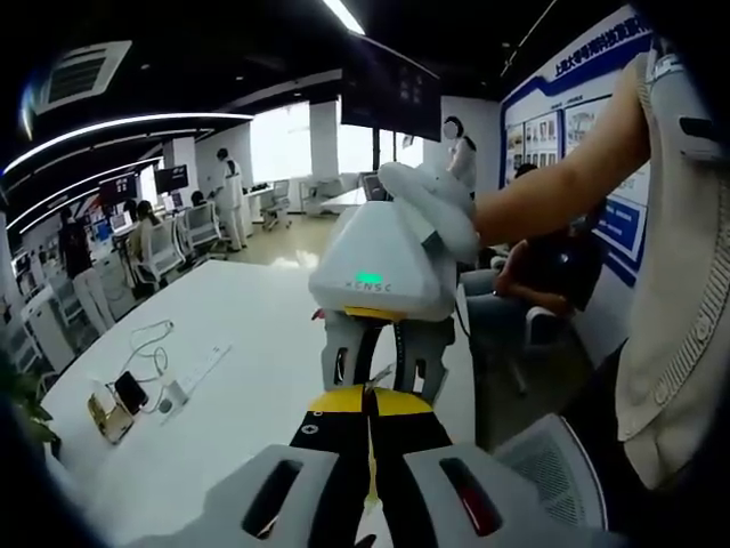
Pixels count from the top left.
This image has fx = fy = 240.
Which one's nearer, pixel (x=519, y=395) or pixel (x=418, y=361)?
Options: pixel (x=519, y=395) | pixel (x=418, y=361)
pixel (x=418, y=361)
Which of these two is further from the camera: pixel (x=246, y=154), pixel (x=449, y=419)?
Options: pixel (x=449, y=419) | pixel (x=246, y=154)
pixel (x=246, y=154)
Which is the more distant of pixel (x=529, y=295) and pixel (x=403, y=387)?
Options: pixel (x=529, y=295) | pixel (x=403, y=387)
pixel (x=529, y=295)
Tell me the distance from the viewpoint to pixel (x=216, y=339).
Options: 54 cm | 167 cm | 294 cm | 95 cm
54 cm
